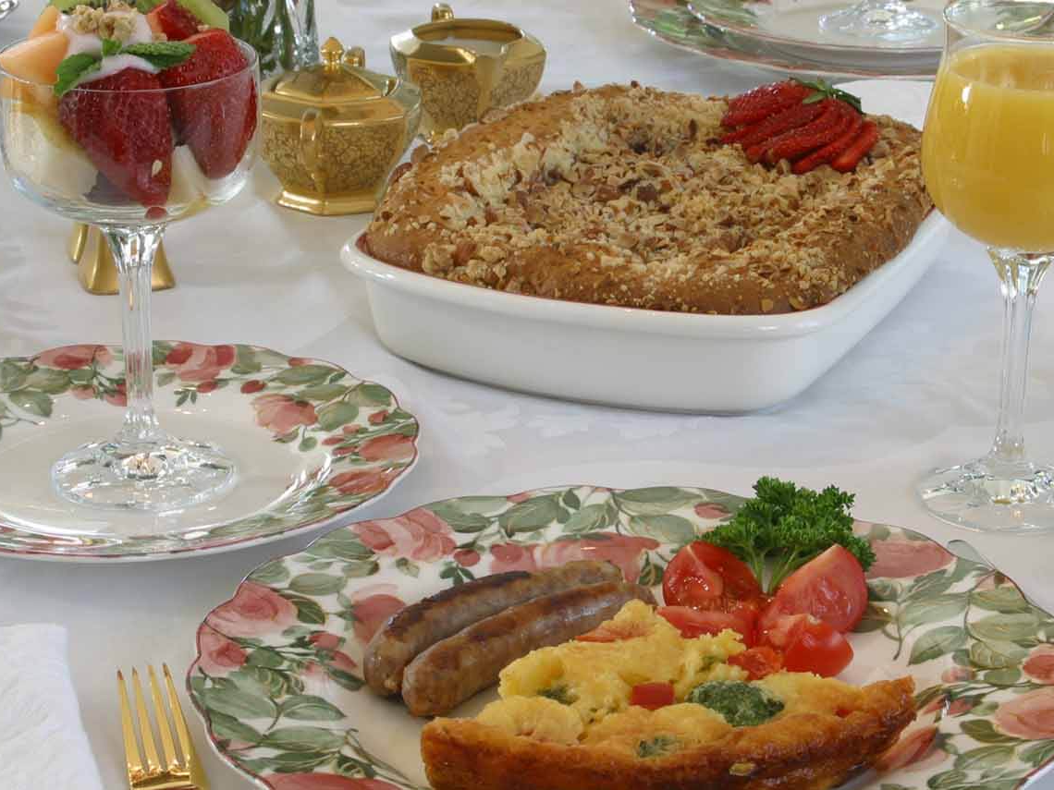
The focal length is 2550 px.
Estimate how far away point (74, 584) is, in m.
0.891
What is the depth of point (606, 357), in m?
1.017
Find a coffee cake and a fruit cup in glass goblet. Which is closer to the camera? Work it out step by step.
Coffee cake: pixel (645, 210), depth: about 111.1 cm
Fruit cup in glass goblet: pixel (130, 185), depth: about 91.1 cm
Comparison: 91.1 < 111.1
Answer: fruit cup in glass goblet
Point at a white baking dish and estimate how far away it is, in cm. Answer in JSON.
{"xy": [631, 339], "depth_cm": 100.8}
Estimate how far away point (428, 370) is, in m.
1.067
